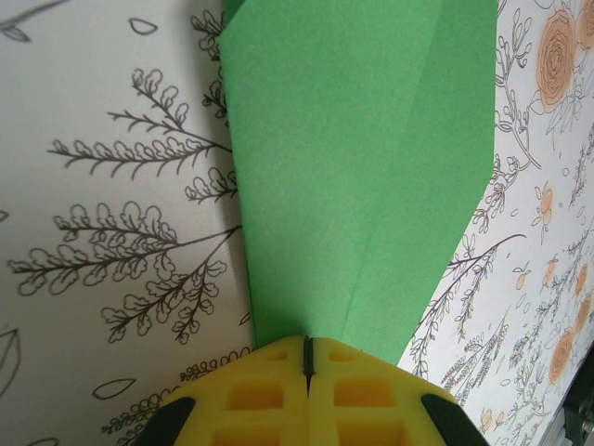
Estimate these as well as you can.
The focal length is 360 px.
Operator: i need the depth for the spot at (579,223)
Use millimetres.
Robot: 218 mm.
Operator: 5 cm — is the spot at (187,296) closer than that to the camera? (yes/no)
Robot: No.
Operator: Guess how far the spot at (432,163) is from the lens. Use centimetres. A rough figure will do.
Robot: 11 cm.
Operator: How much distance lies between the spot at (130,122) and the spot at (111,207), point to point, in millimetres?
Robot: 15 mm.
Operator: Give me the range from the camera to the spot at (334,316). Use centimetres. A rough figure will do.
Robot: 9 cm.
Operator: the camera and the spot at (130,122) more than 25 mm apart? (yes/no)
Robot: Yes.
